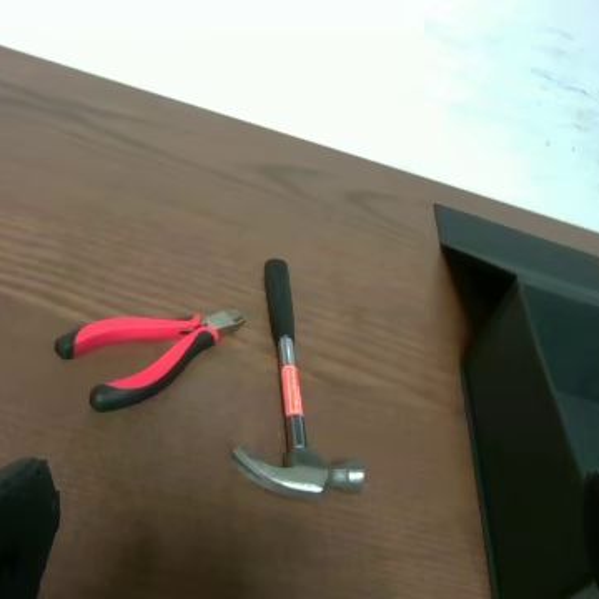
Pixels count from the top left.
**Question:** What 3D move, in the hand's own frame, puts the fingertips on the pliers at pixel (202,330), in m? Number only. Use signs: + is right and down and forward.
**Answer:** -0.070, 0.083, 0.206

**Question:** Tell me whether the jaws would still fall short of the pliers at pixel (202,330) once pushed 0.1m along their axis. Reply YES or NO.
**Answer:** YES

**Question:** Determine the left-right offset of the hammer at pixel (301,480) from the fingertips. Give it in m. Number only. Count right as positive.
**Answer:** -0.009

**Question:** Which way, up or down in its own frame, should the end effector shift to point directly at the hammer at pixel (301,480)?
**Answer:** down

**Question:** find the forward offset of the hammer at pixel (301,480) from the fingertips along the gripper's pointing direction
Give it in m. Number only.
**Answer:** 0.128

